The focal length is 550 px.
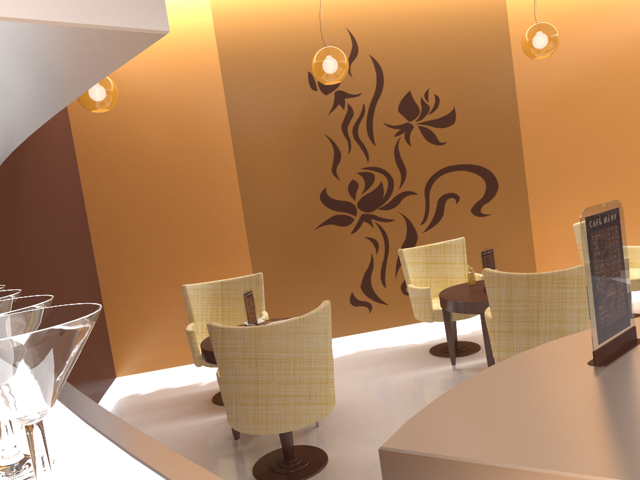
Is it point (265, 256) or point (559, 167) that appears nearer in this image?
point (265, 256)

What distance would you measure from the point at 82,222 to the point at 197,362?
6.00 ft

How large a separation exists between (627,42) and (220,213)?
4.84 metres

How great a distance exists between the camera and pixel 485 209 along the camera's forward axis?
6.04 m

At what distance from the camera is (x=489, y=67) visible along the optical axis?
19.5 ft

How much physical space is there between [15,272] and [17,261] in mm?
112

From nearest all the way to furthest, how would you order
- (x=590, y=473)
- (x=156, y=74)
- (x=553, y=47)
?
1. (x=590, y=473)
2. (x=553, y=47)
3. (x=156, y=74)

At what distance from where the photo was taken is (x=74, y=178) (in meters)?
5.24

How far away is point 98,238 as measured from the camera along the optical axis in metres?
5.50

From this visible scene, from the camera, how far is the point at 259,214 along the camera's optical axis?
18.7 feet

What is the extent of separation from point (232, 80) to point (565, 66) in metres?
3.61

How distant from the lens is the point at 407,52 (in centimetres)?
581

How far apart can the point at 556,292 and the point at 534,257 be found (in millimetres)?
2982

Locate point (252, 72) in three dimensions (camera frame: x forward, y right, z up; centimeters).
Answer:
(560, -69, 170)

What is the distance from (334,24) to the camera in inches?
224

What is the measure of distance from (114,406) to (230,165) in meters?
2.54

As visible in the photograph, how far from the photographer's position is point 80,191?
5379 mm

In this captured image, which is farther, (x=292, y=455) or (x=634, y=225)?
(x=634, y=225)

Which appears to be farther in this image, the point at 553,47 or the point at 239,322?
the point at 239,322

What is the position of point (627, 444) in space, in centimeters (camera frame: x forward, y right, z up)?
(105, 58, -39)

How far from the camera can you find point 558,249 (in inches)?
244

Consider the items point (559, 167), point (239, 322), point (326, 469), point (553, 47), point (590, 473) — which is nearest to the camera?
point (590, 473)

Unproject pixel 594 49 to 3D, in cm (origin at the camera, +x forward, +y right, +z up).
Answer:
(609, 302, 210)
